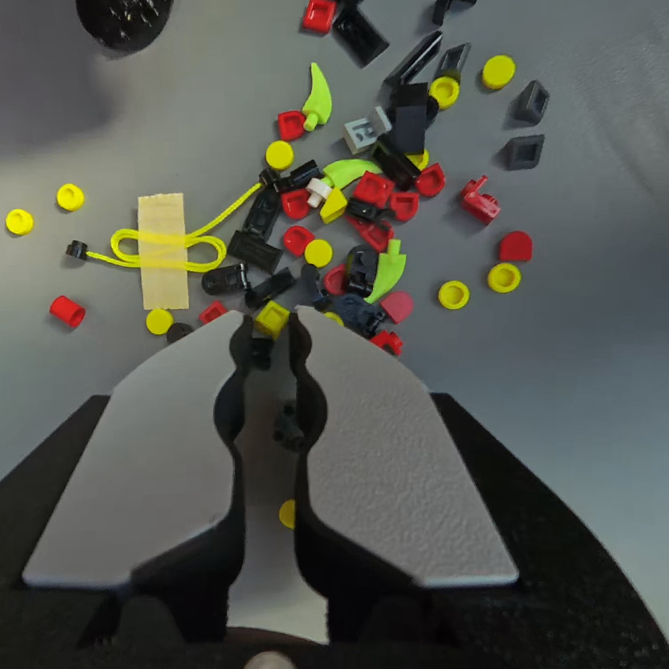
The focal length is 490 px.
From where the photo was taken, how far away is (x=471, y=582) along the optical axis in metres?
0.065

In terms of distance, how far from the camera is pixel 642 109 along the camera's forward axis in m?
0.143

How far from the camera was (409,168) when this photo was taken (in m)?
0.139

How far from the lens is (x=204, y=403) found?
8.9cm

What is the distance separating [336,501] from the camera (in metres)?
0.073

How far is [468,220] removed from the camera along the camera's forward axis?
145 millimetres

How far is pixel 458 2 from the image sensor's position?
14.7 cm

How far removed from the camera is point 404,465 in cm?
8.1
